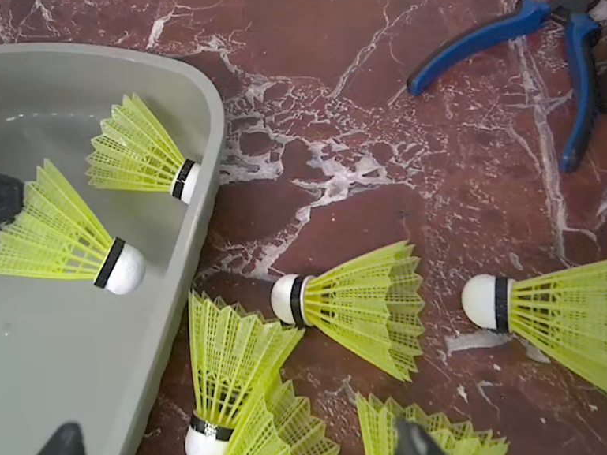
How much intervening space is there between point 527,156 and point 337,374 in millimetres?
174

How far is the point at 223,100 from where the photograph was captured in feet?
1.314

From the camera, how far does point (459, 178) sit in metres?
0.351

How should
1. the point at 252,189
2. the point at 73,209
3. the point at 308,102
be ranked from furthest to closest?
the point at 308,102 > the point at 252,189 > the point at 73,209

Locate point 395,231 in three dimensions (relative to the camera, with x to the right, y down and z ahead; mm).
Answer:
(54, 0, 341)

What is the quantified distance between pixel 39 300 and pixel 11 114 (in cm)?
16.3

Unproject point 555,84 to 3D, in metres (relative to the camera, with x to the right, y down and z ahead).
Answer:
(0.166, -0.092, 0.373)

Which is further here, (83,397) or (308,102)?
(308,102)

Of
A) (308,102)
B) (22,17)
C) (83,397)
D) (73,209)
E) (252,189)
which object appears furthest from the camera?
(22,17)

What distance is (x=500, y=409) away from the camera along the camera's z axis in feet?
0.969

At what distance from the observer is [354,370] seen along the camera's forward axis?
308 millimetres

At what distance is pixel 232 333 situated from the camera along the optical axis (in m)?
0.268

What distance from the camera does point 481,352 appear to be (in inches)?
12.10

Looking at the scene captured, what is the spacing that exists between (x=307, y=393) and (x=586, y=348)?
134 mm

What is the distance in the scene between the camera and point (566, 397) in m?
0.295

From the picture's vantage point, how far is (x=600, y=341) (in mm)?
259

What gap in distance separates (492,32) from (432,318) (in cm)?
19.4

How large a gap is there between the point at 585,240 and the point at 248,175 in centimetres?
20.4

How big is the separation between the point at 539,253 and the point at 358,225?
0.101 metres

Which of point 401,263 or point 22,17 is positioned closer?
point 401,263

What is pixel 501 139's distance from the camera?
360 millimetres

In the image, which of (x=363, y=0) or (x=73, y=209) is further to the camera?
(x=363, y=0)

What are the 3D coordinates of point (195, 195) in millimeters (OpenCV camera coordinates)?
(-62, -17, 291)
